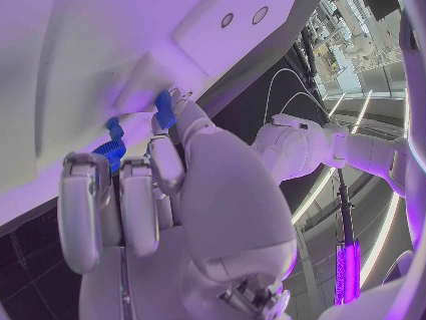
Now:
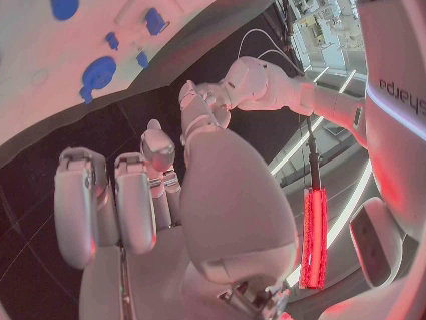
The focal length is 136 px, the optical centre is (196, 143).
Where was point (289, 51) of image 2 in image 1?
[314, 92]
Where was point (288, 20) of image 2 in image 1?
[310, 59]
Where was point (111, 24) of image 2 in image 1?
[108, 110]
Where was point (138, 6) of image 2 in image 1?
[144, 83]
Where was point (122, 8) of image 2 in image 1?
[120, 89]
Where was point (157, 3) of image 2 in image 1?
[173, 73]
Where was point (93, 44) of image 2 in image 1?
[87, 135]
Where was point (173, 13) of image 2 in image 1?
[194, 80]
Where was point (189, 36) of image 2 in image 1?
[213, 96]
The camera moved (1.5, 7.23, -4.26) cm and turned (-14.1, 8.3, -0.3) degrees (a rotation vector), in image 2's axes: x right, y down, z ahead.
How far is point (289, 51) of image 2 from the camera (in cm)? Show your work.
Match in image 1: (314, 92)
Lens distortion: too large to triangulate
Estimated depth: about 56.6 cm
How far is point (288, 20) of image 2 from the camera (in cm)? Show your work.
Match in image 1: (310, 59)
Lens distortion: too large to triangulate
Estimated depth: about 48.1 cm
